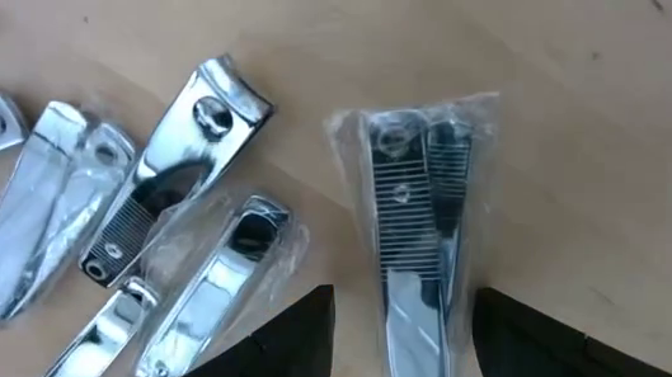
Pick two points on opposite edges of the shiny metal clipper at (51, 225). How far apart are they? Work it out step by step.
True size ≈ 1.9 cm
Endpoints: (1, 197), (78, 241)
Size in pixels = sqrt((78 - 1)^2 + (241 - 197)^2) = 89 px
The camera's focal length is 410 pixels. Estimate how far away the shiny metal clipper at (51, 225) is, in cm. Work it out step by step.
Distance = focal length * true size / size in pixels = 410 * 1.9 / 89 = 8.8 cm
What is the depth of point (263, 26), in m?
0.070
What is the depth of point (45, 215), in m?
0.090
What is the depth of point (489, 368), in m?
0.094
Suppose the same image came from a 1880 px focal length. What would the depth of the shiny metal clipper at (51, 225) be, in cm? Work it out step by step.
Distance = focal length * true size / size in pixels = 1880 * 1.9 / 89 = 40.1 cm
